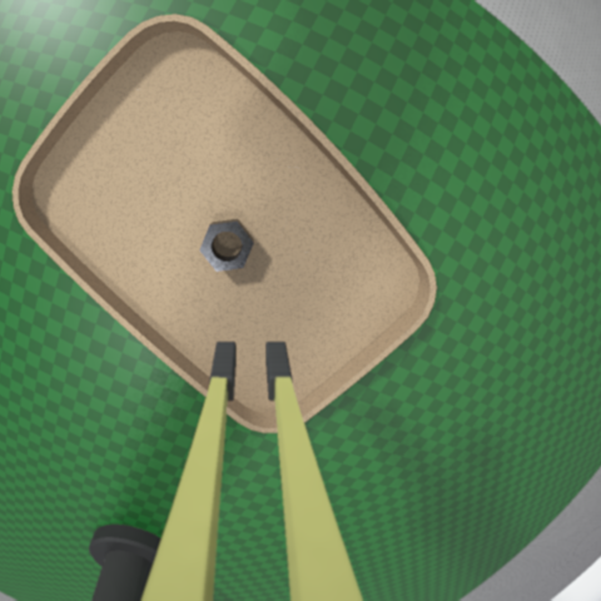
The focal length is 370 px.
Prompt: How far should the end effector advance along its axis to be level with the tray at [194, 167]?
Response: 10.0 centimetres

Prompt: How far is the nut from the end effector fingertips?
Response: 9.0 centimetres

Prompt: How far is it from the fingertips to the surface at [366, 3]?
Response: 21.0 centimetres

